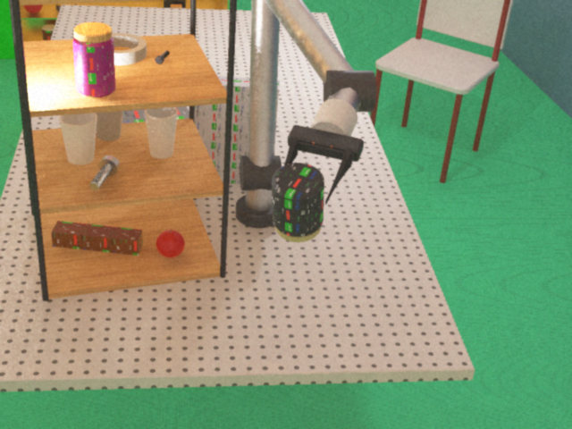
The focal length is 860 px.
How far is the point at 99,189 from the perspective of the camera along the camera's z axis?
5.488ft

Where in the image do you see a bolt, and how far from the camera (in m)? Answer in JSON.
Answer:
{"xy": [105, 171], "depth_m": 1.684}

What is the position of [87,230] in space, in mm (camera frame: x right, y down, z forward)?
(-423, 33, 1839)

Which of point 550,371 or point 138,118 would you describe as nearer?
point 138,118

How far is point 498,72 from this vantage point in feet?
16.248

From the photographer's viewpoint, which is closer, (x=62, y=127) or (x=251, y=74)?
(x=62, y=127)

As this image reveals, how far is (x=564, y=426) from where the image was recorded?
2.648m

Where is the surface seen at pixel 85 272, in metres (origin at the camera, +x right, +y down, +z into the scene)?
(-0.413, 0.119, 1.780)

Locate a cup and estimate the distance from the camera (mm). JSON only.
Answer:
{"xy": [79, 137], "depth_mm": 1703}

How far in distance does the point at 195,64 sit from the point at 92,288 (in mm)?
492

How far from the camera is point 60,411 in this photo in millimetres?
2554

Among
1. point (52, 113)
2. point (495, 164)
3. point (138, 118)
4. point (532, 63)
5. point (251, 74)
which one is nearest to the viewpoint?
point (52, 113)

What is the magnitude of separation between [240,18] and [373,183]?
1176 millimetres

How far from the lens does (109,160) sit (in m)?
1.698

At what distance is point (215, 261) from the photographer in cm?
184.3

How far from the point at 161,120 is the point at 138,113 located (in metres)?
0.646

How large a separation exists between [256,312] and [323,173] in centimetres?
59.1

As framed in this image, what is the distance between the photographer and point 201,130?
6.763 ft

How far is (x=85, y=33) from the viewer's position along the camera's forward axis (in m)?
1.493
